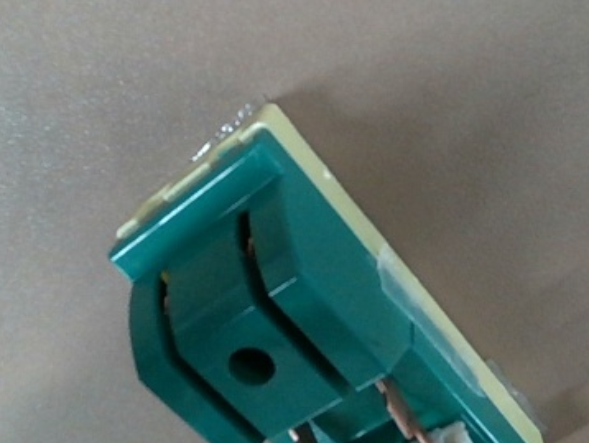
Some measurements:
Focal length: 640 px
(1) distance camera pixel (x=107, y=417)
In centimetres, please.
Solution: 18.6 cm
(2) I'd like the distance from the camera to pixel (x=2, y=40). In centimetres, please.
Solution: 14.3 cm
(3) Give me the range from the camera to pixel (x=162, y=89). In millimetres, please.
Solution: 144 mm
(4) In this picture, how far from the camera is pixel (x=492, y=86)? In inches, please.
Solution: 5.4 in
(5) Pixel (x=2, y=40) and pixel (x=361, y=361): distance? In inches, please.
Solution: 4.1 in
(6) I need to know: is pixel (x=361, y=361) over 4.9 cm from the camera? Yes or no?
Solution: yes
